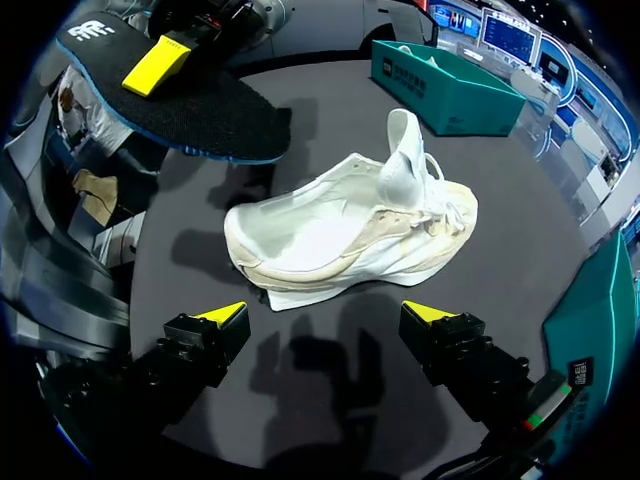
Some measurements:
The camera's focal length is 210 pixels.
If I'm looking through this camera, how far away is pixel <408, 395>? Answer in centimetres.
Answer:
Estimated at 16.0 cm.
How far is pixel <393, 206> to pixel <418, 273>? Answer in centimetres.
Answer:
About 10.7 cm, straight-line.
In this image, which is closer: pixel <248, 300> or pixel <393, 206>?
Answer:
The closer one is pixel <393, 206>.
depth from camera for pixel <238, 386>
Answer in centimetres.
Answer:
Roughly 17.4 cm.
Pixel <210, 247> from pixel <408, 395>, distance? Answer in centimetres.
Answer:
About 30.8 cm apart.
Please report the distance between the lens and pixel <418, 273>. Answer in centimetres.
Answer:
Approximately 21.1 cm.
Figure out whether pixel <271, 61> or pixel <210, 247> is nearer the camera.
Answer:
Pixel <210, 247> sits closer.
